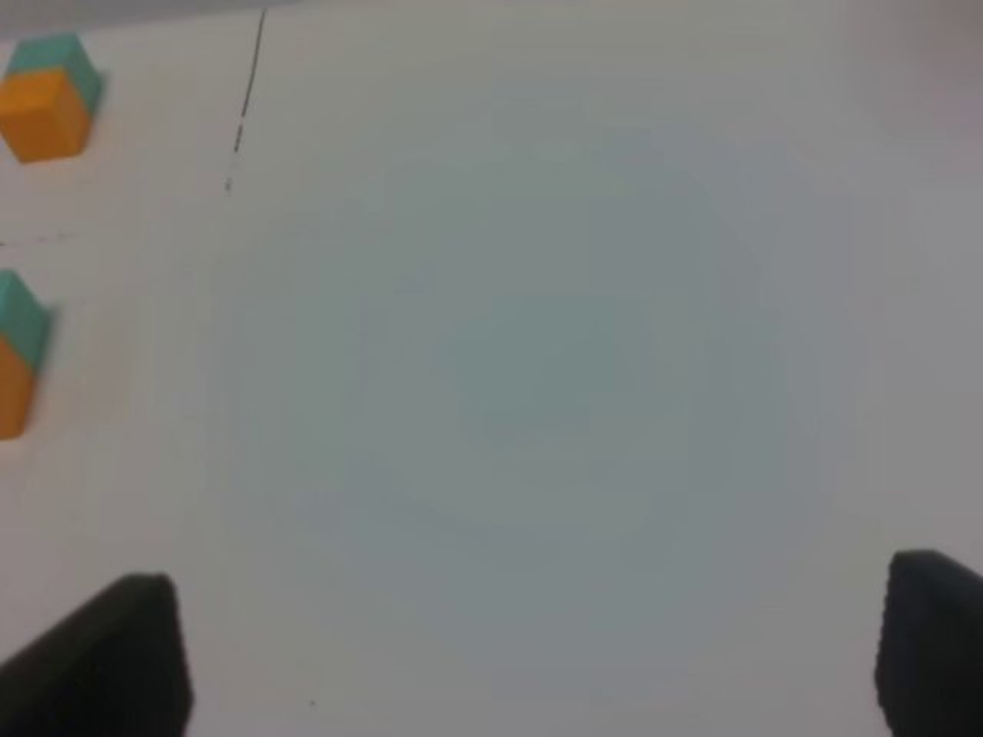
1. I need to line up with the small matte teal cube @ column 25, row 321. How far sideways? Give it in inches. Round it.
Just about 9 in to the left.
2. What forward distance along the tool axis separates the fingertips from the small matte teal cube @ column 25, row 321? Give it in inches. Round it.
That'd be 14 in.
